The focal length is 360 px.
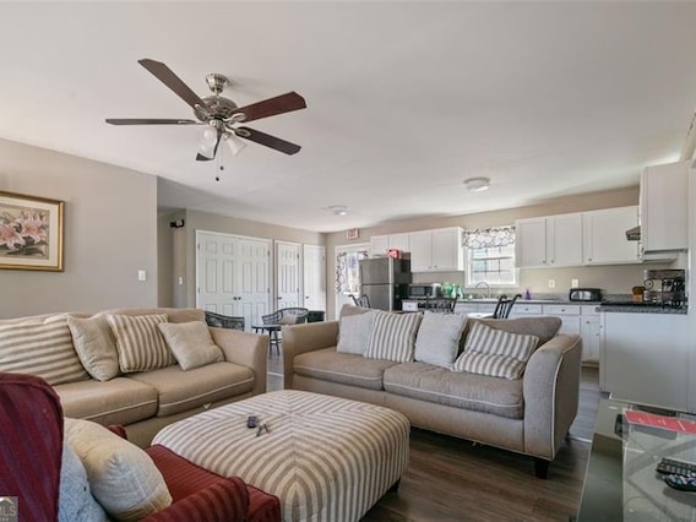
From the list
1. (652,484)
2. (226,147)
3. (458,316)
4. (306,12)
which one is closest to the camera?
(652,484)

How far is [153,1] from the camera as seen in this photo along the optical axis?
1.63 m

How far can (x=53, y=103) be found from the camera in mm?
2485

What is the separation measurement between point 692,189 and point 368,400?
3171 mm

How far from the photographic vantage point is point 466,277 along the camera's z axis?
257 inches

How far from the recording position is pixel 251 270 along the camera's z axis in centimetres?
683

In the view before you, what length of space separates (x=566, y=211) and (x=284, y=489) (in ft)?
19.1

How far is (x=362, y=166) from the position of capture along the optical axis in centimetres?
395

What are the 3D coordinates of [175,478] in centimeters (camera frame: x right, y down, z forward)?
(-58, 73, 118)

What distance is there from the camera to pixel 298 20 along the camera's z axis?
178 cm

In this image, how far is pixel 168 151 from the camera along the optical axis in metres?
3.41

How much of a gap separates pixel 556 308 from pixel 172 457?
205 inches

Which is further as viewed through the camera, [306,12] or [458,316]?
[458,316]

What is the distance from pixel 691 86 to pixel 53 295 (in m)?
5.41

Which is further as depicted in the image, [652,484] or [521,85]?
[521,85]

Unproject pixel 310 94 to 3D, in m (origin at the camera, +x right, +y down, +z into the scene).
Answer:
(-0.26, -1.15, 2.48)

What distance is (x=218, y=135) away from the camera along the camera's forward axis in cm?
240

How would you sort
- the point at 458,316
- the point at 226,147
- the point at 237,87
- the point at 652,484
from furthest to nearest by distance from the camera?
1. the point at 226,147
2. the point at 458,316
3. the point at 237,87
4. the point at 652,484

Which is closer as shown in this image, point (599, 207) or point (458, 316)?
point (458, 316)

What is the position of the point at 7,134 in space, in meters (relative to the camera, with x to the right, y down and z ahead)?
(-2.94, -1.09, 2.98)

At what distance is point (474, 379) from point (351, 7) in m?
2.24

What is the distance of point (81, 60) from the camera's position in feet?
6.62

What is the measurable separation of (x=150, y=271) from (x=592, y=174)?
17.6ft
